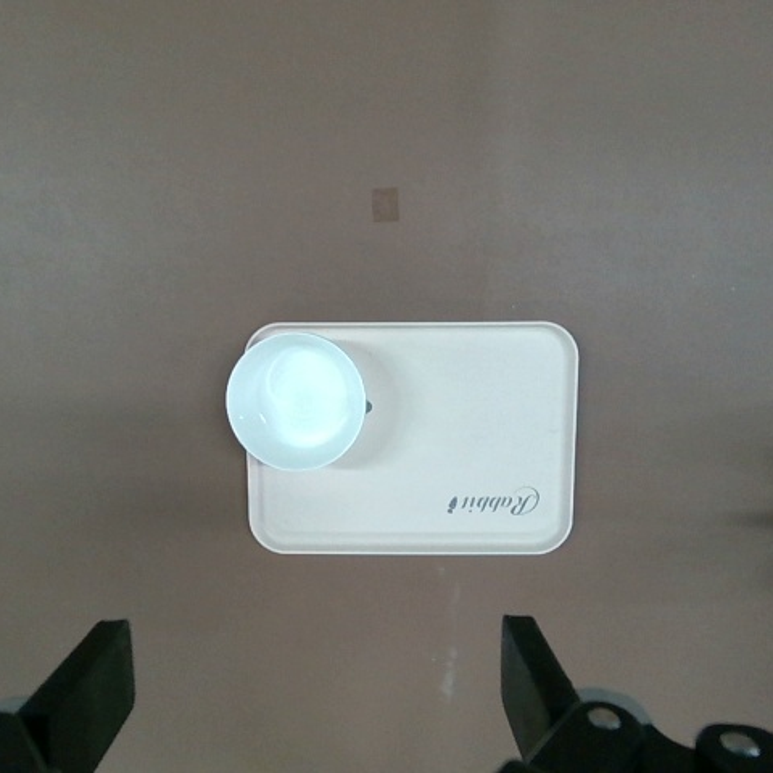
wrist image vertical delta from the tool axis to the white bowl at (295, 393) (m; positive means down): -0.026
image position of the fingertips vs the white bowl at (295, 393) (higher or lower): lower
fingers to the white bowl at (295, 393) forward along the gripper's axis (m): 0.410
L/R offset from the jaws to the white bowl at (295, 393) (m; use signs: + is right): -0.049
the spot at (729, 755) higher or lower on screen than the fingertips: lower
